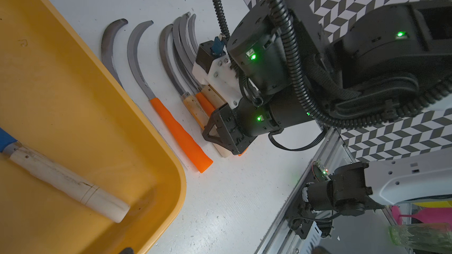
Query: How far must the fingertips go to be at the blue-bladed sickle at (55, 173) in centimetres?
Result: 19.0 centimetres.
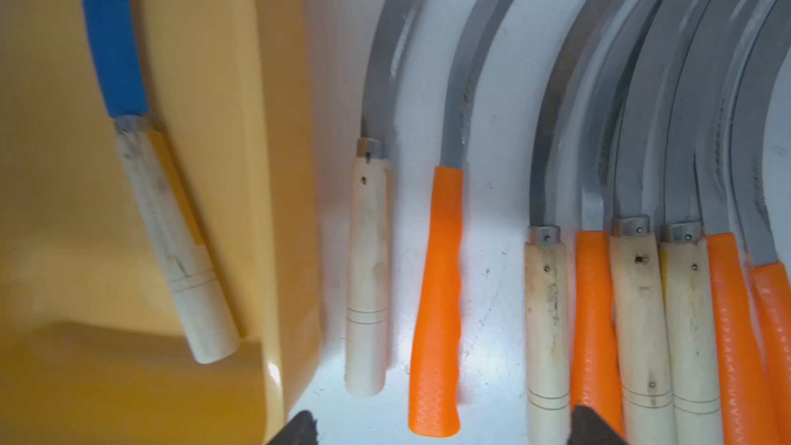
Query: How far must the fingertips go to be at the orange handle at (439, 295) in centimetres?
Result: 8.0 centimetres.
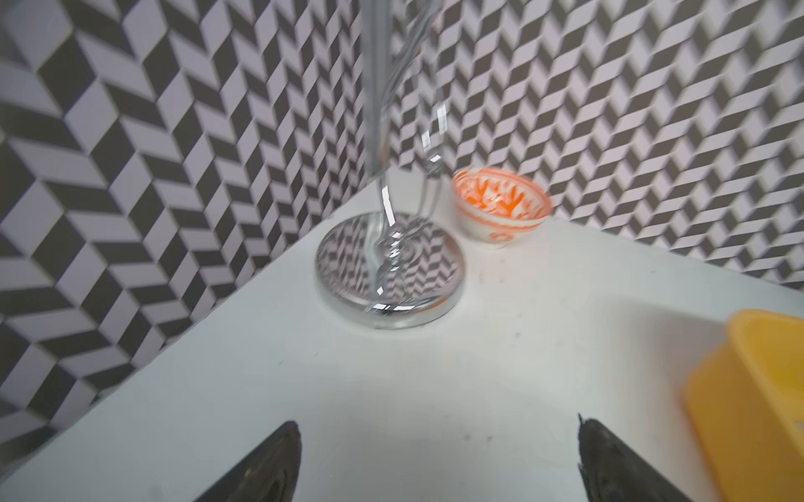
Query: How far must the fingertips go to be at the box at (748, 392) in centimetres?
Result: 20.9 centimetres.
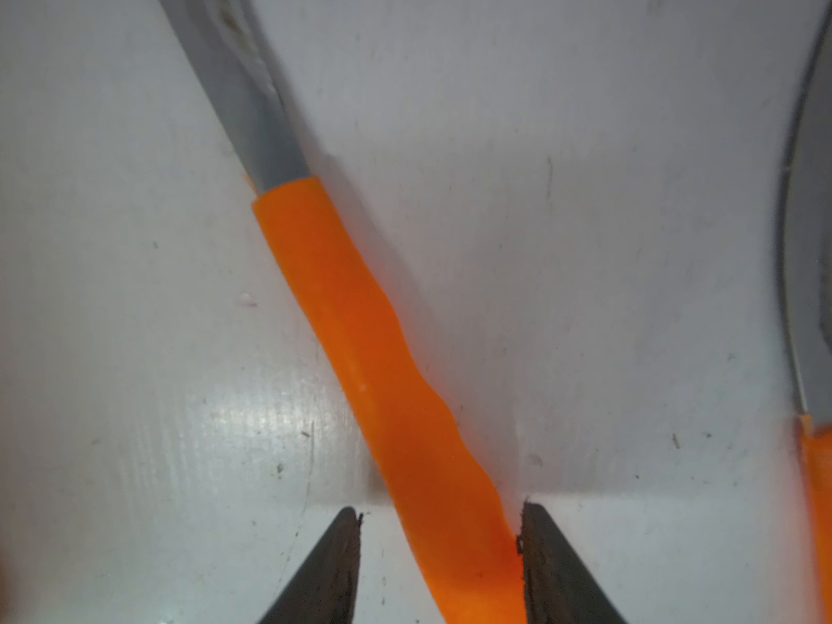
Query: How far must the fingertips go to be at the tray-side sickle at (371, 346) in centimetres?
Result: 4.8 centimetres.
